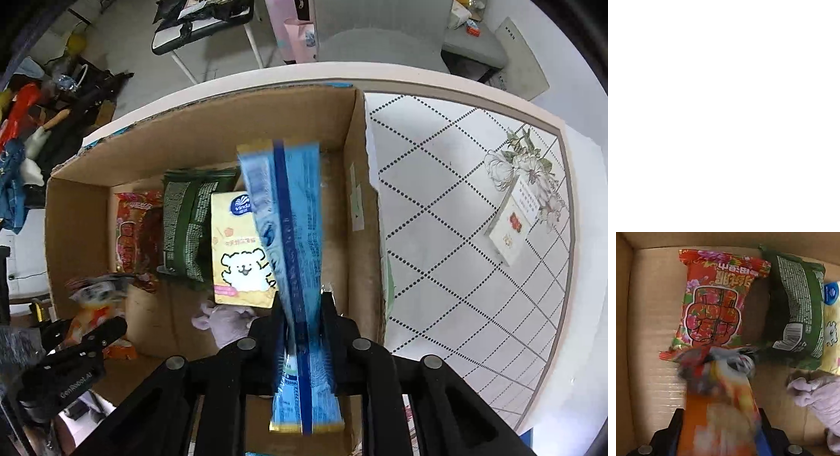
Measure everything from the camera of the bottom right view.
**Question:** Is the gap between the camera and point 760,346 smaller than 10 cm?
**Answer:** No

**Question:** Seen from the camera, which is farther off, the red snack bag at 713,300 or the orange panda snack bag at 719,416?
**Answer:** The red snack bag

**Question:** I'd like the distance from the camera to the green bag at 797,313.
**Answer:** Approximately 15.0 cm

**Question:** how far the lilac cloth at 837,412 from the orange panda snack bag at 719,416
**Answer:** Approximately 14.4 cm

